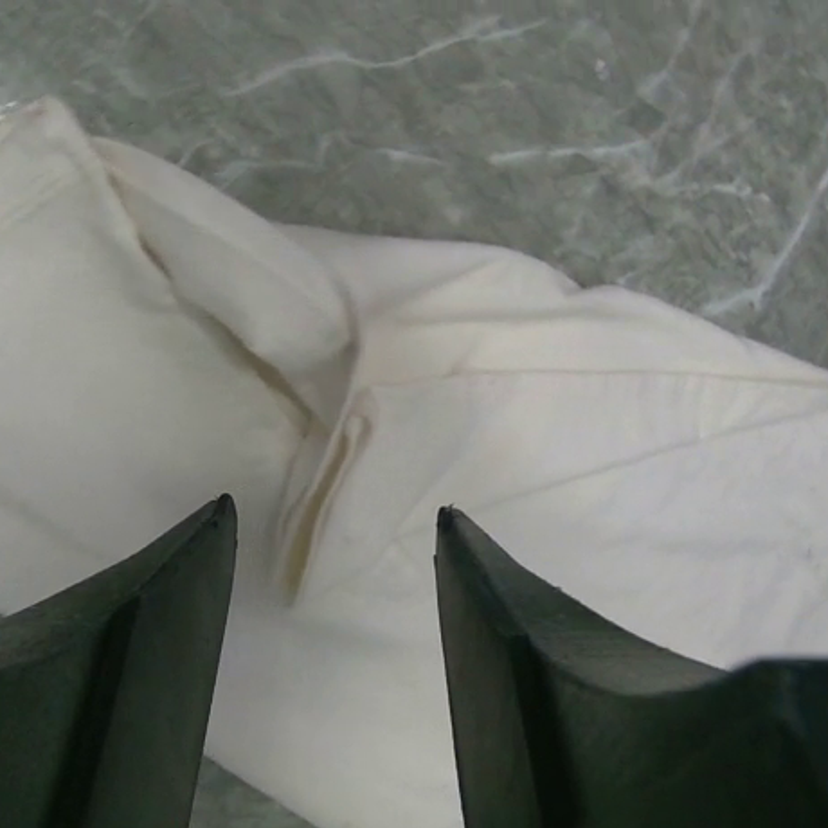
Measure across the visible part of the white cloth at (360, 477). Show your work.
Real span ≈ 22.4 cm
Edge pixels: (281, 800), (418, 242)
Span in pixels = √((418 - 281)² + (800 - 242)²) = 575 px
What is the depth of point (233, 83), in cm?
22.1
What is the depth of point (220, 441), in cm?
24.1
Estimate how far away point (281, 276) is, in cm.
19.3
